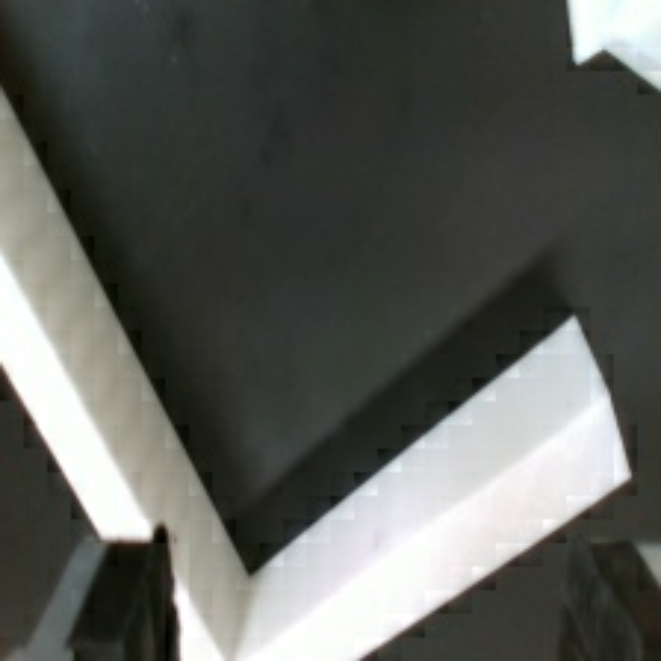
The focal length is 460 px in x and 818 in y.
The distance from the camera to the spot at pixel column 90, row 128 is 6.7 inches.
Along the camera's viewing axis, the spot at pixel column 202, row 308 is 7.2 inches out.
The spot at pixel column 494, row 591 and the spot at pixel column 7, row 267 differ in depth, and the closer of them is the spot at pixel column 7, row 267.
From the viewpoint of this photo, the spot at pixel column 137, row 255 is 7.1 inches away.
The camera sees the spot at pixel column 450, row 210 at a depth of 6.4 inches.
